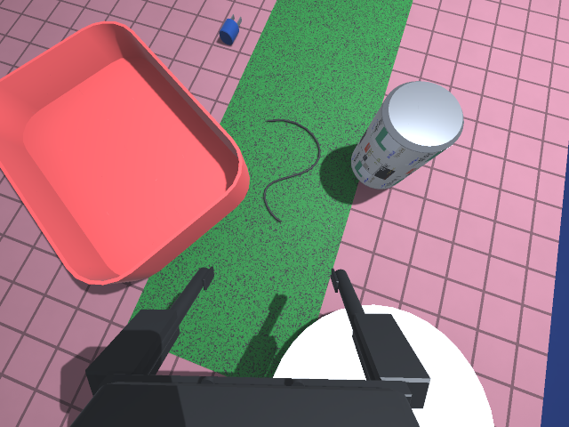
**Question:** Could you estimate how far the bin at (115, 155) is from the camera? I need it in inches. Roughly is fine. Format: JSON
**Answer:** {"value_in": 12}

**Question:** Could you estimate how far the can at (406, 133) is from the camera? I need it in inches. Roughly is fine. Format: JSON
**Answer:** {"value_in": 8}

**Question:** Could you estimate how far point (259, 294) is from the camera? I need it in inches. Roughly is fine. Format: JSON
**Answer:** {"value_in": 11}

